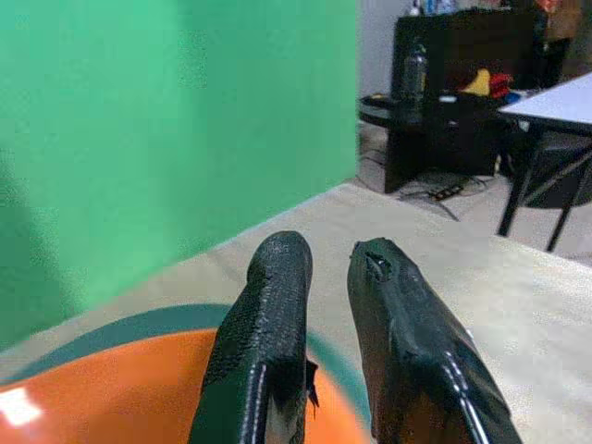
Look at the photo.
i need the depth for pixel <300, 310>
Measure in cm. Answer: 6.9 centimeters.
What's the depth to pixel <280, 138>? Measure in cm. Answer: 42.9 centimeters.
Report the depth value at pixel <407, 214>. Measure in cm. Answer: 45.1 centimeters.
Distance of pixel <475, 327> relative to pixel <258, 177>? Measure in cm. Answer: 26.0 centimeters.
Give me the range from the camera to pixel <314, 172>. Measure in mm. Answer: 480 millimeters.
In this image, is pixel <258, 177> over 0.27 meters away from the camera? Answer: Yes.
